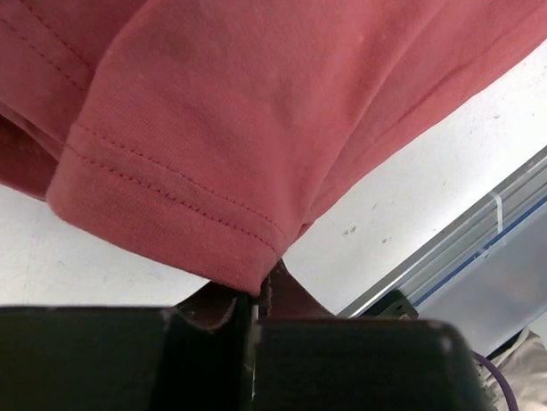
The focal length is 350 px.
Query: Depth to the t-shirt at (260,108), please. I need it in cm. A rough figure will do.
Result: Close to 10cm.
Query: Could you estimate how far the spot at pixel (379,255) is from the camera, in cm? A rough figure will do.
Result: Maybe 26cm.
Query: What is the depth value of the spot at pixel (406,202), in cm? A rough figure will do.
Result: Close to 23cm.
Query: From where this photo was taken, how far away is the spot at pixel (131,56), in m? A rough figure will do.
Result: Estimated at 0.09m.
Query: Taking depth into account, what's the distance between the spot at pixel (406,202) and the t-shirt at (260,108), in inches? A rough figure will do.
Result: 6in or so.
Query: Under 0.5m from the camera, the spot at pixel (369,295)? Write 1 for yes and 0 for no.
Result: 1
